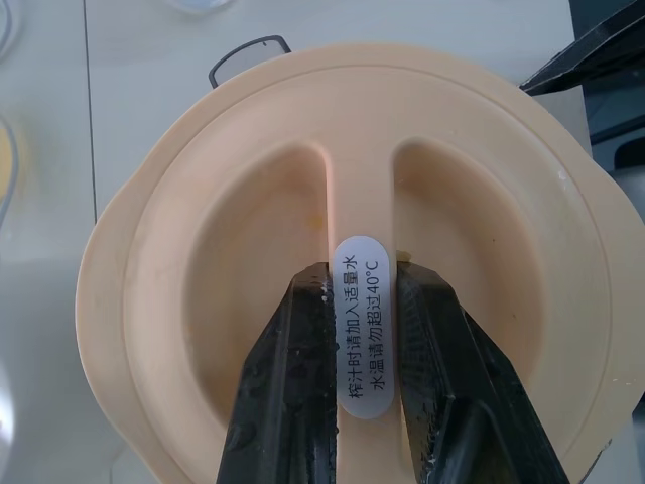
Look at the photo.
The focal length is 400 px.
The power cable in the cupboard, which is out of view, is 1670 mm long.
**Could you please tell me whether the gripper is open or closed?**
Closed on the raised bar

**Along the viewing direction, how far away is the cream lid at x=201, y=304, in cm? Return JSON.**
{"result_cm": 10.1}

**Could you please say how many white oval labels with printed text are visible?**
One

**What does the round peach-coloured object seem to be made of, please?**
Plastic

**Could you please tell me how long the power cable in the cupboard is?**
The power cable in the cupboard is 1670 mm long.

